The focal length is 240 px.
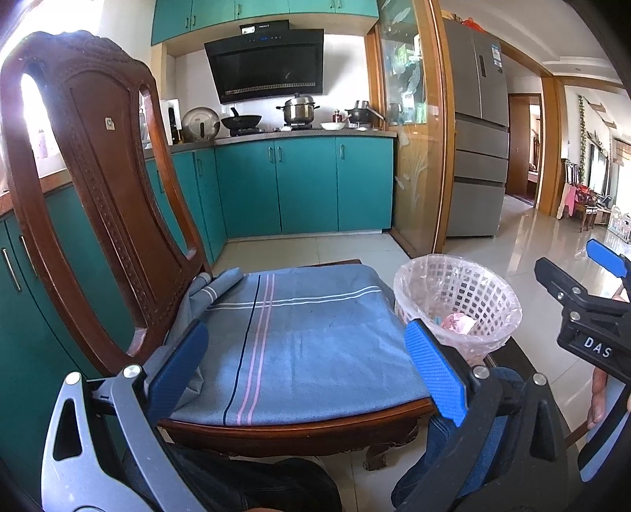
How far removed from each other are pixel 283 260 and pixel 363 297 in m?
1.106

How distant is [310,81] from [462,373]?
7.077ft

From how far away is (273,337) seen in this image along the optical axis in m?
0.401

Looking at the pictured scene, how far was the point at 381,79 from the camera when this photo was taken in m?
1.542

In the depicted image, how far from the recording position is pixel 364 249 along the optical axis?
1624 mm

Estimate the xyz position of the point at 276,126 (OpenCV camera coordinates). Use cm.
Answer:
(-24.8, -107.8, 184.9)

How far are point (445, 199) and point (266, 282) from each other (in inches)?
41.56

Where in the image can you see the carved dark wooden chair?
(98, 166)

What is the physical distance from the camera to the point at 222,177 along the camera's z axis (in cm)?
157.2

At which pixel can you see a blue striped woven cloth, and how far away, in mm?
(299, 338), 394 mm

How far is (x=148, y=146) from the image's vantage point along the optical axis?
869 millimetres

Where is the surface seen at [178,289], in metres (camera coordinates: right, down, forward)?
(-0.239, 0.068, 0.408)

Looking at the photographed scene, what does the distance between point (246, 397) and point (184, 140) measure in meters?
1.841

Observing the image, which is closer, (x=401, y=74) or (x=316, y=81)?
(x=401, y=74)

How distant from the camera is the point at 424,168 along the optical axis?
1.207 metres

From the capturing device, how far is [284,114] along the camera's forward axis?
1.639 m

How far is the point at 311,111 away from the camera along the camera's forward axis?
1.615 m

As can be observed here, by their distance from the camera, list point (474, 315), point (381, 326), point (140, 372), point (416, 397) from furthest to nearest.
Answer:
point (474, 315)
point (381, 326)
point (416, 397)
point (140, 372)

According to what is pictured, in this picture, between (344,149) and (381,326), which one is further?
(344,149)
